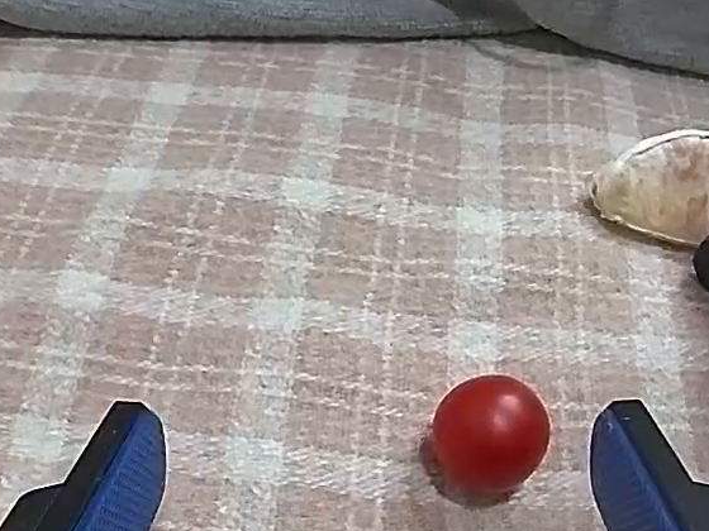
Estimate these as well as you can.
The small red tomato at <489, 435> has a width of 25 millimeters.
The small red tomato at <489, 435> sits 153 millimeters from the camera.
